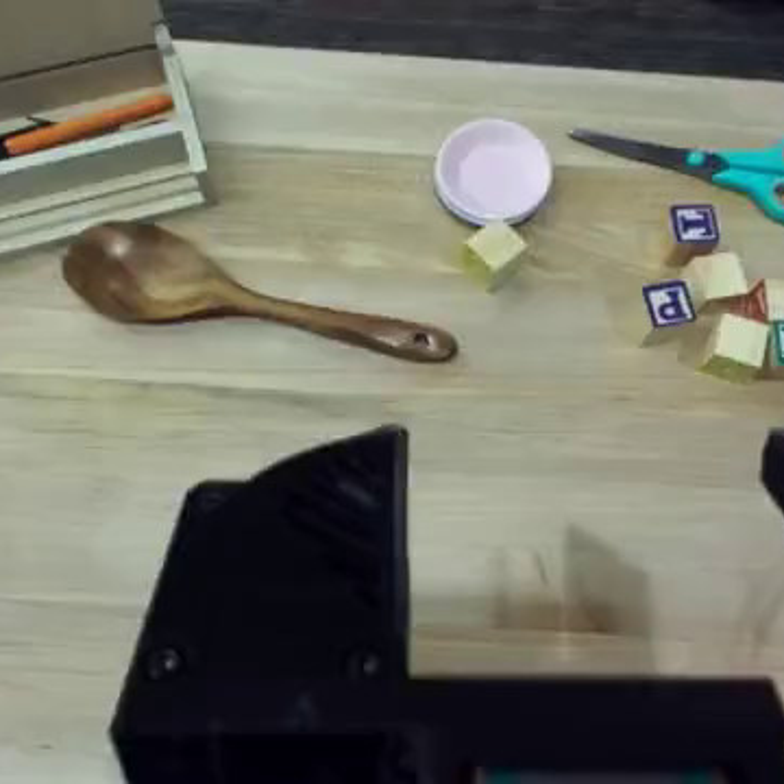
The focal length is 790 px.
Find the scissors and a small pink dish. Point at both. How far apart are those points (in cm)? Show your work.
Scissors: at (756, 173), depth: about 56.2 cm
Small pink dish: at (491, 162), depth: about 56.1 cm
Offset in the image plane: about 18.8 cm
Depth offset = 56.2 - 56.1 = 0.1 cm
Distance = sqrt(offset in the image plane^2 + depth offset^2) = sqrt(18.8^2 + 0.1^2) = 18.8 cm
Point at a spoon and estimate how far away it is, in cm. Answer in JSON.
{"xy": [138, 271], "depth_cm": 51.3}
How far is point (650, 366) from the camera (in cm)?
52.2
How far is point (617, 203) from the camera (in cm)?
56.3
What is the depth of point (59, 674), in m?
0.447
